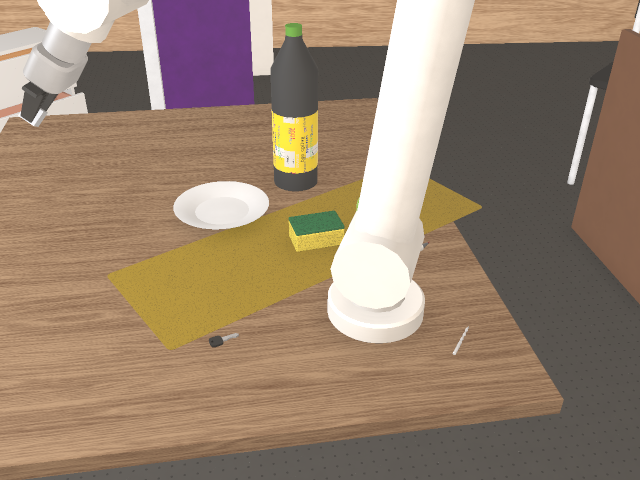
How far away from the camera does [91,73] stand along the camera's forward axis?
3.911 metres

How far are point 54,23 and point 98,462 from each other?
55.6 cm

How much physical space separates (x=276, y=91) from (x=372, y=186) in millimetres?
441

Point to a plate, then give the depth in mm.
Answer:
[221, 205], 1248 mm

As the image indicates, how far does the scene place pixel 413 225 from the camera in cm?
87.5

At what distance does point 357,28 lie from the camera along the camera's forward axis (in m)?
4.323

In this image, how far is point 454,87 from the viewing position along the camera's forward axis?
3762 millimetres

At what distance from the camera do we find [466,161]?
2983mm

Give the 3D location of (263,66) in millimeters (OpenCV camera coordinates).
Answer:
(-331, -1015, 3870)

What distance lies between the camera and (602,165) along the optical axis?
2.276m

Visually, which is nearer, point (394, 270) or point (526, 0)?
point (394, 270)

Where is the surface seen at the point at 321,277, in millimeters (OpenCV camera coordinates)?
(2, 61, 1067)

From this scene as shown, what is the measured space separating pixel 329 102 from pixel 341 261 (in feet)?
2.924

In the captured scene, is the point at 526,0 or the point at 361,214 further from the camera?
the point at 526,0

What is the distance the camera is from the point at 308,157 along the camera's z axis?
127.3cm

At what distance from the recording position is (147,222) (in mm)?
1204

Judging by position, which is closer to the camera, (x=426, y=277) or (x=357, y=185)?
(x=426, y=277)

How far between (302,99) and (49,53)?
0.453 meters
